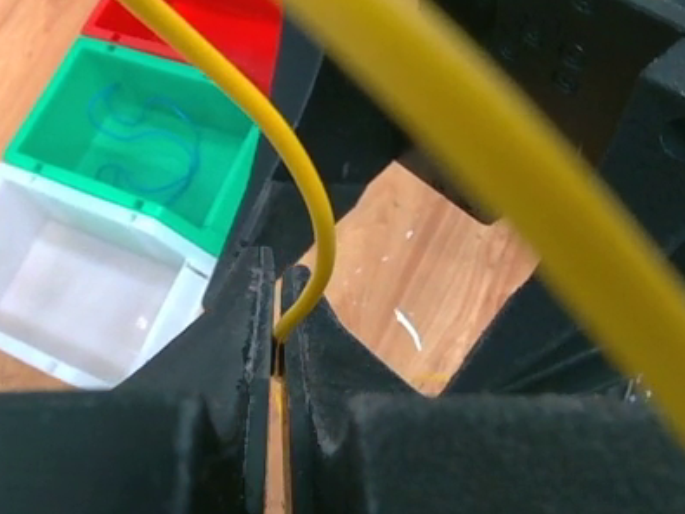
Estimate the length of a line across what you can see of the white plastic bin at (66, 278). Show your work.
Real size ≈ 12.0 cm
Opposite edges: (29, 364), (107, 201)
Size in pixels = sqrt((107 - 29)^2 + (364 - 201)^2) = 181 px
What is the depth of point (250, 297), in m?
0.115
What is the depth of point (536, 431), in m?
0.034
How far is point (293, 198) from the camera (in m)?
0.203
